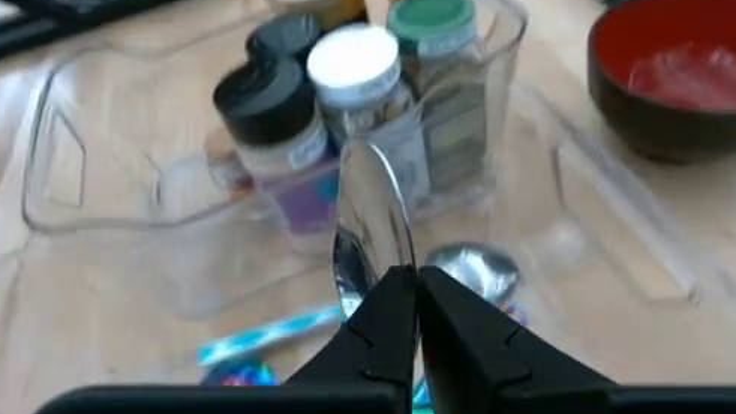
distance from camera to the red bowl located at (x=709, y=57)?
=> 27.6cm
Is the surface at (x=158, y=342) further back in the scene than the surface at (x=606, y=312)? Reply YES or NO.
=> YES
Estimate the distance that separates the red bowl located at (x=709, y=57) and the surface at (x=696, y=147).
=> 7.3cm
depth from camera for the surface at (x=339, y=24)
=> 27.3cm
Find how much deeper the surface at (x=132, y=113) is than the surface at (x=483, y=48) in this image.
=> 19.4cm
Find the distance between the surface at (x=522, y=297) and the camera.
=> 25.7cm
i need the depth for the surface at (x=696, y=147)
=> 24.2cm
